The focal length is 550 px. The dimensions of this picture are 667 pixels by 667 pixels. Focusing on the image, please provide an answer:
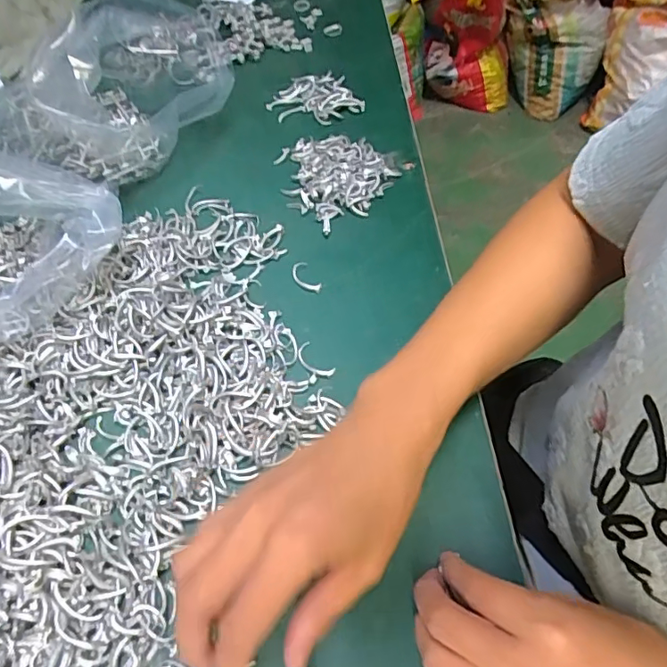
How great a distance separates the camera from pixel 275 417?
33.6 centimetres

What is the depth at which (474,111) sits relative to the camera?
1825 millimetres

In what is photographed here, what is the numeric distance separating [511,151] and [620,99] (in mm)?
351

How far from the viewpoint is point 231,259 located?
42.1cm

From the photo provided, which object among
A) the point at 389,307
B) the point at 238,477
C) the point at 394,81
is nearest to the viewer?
the point at 238,477

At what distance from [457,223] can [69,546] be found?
53.09 inches

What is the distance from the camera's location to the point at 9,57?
58.2cm

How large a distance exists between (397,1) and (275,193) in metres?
1.42

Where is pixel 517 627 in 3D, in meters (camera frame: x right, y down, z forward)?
(0.075, 0.120, 0.224)

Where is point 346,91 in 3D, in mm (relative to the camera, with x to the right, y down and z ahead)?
(13, -235, 532)

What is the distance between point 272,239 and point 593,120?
1.63m

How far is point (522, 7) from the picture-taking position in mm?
1607

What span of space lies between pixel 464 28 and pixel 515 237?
60.16 inches

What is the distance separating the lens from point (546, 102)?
1.75m

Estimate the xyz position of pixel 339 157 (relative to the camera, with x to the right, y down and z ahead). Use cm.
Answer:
(0.5, -15.6, 48.4)

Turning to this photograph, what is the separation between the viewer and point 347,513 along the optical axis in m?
0.23

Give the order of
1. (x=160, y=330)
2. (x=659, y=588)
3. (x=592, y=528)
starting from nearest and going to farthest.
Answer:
(x=659, y=588) < (x=592, y=528) < (x=160, y=330)

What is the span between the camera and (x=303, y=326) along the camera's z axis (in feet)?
1.26

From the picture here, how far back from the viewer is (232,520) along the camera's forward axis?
239mm

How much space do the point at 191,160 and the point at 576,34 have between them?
1.64m

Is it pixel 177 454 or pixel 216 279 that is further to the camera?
pixel 216 279

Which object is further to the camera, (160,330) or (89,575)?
(160,330)

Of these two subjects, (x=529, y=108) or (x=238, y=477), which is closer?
(x=238, y=477)
